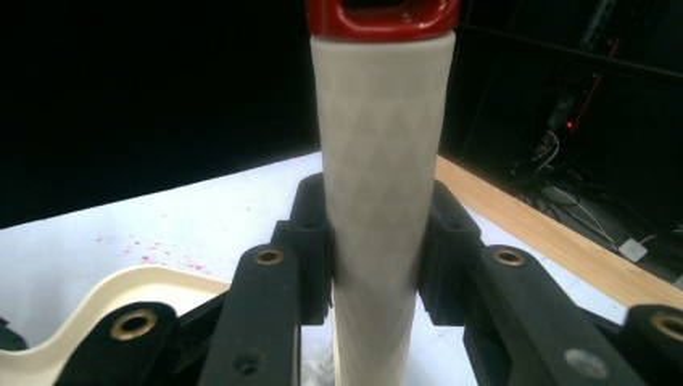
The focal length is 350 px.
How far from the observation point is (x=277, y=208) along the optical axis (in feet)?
1.175

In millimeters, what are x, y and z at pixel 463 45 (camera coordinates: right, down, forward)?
(414, -500, 1183)

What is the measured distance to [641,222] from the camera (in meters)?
1.423

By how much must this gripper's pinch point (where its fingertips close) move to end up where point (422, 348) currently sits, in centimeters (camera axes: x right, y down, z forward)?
(4.8, 10.1, 12.8)

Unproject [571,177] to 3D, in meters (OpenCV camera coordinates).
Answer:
(1.138, -0.074, 1.722)

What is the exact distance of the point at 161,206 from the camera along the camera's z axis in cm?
34.5

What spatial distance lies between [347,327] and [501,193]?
0.416 meters

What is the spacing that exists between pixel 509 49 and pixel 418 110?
1.130 metres

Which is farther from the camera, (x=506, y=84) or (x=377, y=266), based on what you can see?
(x=506, y=84)

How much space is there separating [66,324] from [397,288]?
213mm

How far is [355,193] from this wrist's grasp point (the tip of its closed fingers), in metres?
0.041

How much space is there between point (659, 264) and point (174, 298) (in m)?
1.700

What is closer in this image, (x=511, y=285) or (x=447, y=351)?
(x=511, y=285)

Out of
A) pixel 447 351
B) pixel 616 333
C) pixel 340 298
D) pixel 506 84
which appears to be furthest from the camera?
pixel 506 84

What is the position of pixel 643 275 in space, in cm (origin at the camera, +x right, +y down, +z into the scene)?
(30.0, 8.3, 34.5)

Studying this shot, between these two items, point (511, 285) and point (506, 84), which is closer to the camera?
point (511, 285)

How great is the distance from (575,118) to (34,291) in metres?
2.003

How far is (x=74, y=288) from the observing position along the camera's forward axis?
0.255 metres

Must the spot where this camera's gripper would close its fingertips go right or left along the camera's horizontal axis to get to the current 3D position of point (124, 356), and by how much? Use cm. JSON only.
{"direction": "left", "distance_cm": 4.1}

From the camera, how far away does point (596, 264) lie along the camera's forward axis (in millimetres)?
353

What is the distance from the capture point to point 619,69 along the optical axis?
0.798m

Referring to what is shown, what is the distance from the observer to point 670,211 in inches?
52.37

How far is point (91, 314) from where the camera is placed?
0.707 ft

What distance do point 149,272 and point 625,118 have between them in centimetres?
184.0

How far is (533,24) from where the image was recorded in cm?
117.6

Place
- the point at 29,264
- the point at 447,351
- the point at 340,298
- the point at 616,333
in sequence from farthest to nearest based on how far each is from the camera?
the point at 29,264
the point at 447,351
the point at 340,298
the point at 616,333

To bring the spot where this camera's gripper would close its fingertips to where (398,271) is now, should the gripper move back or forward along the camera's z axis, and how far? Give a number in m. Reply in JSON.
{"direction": "back", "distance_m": 0.030}
